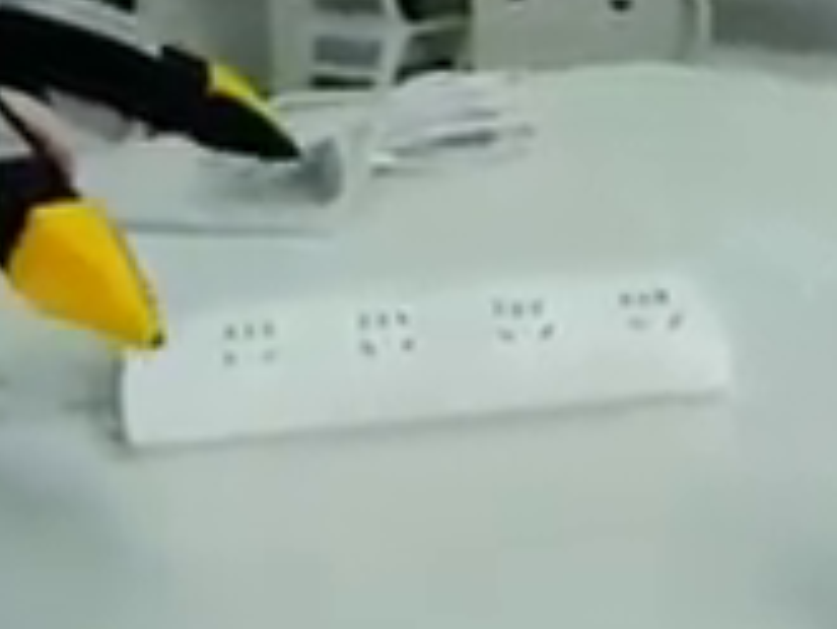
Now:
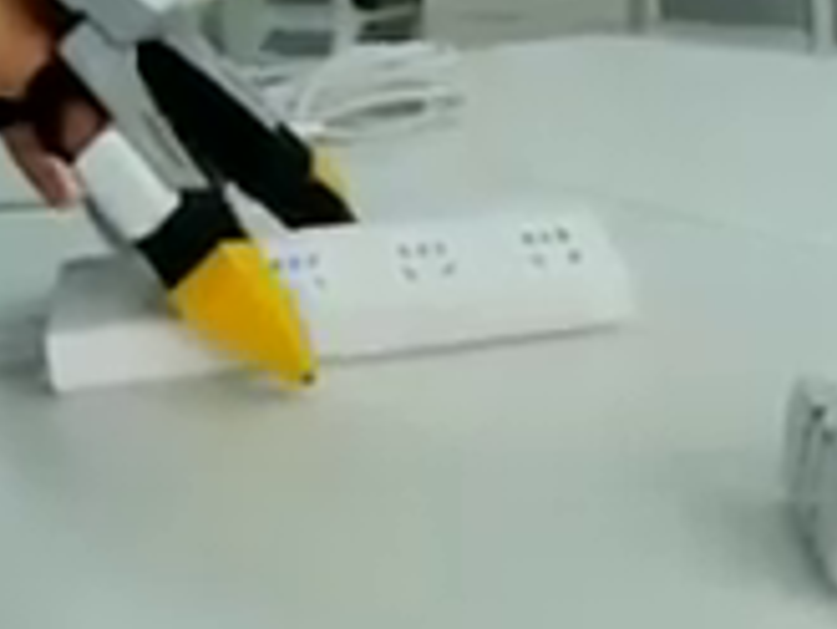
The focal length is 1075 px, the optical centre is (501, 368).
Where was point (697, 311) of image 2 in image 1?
[793, 378]
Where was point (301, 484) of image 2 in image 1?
[399, 562]
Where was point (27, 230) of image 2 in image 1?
hidden
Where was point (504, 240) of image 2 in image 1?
[600, 299]
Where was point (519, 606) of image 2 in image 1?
out of view
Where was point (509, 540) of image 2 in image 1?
out of view
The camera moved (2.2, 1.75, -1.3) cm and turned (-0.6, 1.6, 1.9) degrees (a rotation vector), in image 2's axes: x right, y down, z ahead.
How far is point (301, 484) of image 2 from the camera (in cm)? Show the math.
Match in image 1: (399, 562)
Lens distortion: small
Corrected for the turn = (399, 562) rotated by (0.6, -1.6, -1.9) degrees = (375, 555)
Parallax in x = 375 - 301 = 74 px
Pixels from centre = 375 - 501 = -126 px
Depth = (focal length × move right - pixels from centre × move ahead) / parallax = (1075 × 2.2 - (-126) × (-1.3)) / 74 = (2365 - 163.8) / 74 = 2201.2 / 74 = 29.7 cm
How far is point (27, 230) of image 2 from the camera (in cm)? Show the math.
Match in image 1: hidden, so can't triangulate
Depth ≈ 55.0 cm
